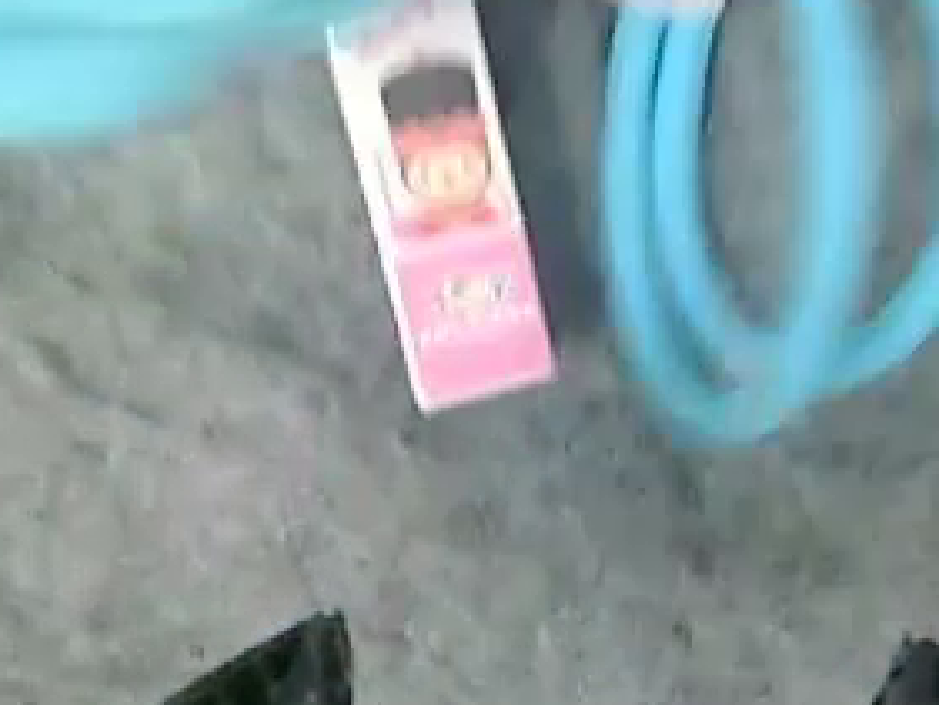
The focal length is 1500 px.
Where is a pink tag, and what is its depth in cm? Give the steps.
Pixel: (409, 65)
Edge pixels: (395, 6), (492, 395)
Size in the image = √((492 - 395)² + (395 - 6)²) = 401 px
Physical size ≈ 4.4 cm
Depth = focal length · physical size / size in the image = 1500 · 4.4 / 401 = 16.5 cm
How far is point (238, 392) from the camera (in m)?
0.184
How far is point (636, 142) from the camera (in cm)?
18.0
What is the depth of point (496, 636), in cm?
19.1
